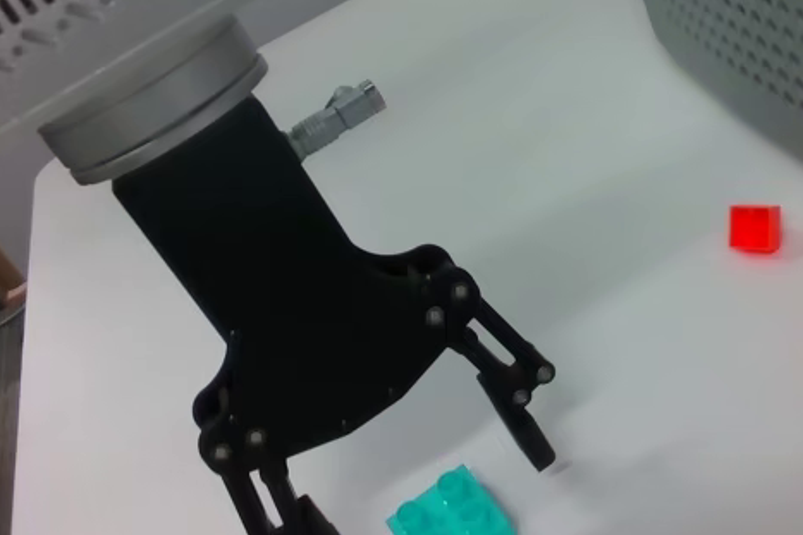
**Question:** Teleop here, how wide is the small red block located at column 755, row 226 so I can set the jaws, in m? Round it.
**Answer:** 0.02 meters.

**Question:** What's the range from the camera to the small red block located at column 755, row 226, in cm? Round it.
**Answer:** 38 centimeters.

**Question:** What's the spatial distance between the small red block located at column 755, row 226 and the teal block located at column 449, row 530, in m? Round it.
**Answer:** 0.16 meters.

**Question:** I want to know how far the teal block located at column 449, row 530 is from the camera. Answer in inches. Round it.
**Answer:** 13 inches.

